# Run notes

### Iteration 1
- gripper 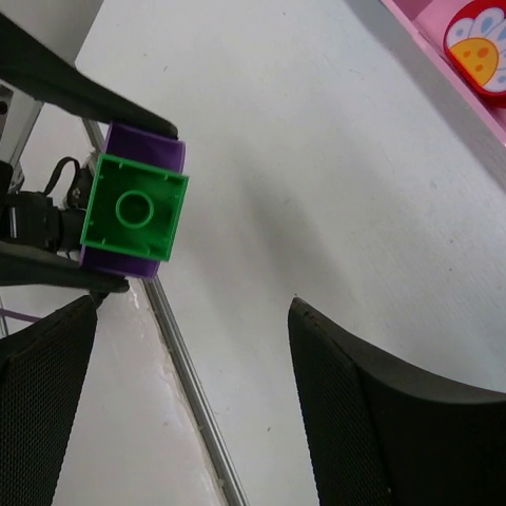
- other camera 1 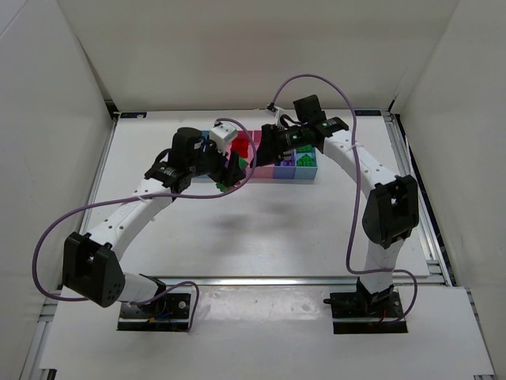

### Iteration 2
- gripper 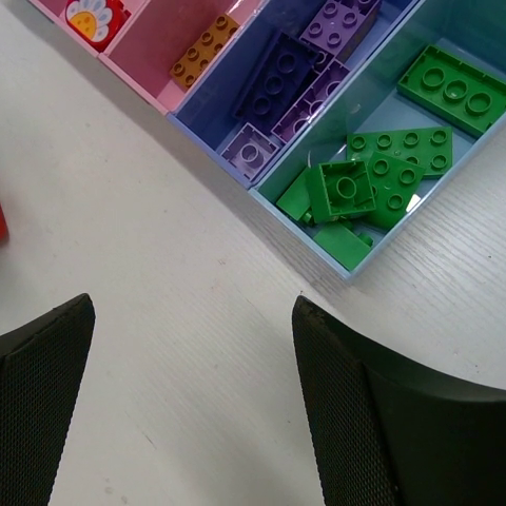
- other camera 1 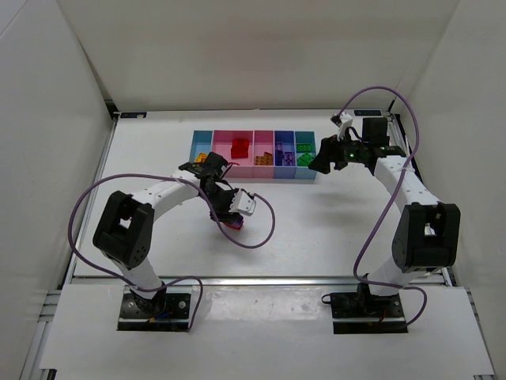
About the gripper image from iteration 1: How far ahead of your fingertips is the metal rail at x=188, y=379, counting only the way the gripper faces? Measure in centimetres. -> 11.2
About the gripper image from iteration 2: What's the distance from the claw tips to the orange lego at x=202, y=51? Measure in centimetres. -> 25.5
